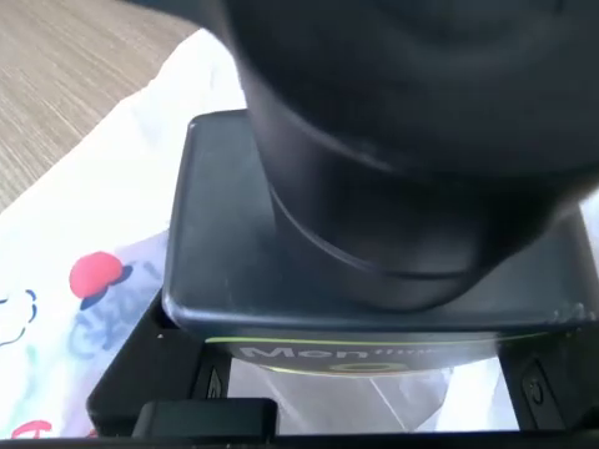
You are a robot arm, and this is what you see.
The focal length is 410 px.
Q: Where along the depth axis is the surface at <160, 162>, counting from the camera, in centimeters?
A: Roughly 21.7 centimeters.
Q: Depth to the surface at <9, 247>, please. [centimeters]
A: Roughly 17.0 centimeters.
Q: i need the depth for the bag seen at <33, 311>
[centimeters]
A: Roughly 18.7 centimeters.
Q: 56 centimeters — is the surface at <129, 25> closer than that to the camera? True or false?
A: True.
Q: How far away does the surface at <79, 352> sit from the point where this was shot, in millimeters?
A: Roughly 200 millimeters.
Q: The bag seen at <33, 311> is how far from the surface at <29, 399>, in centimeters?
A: Roughly 3.8 centimeters.
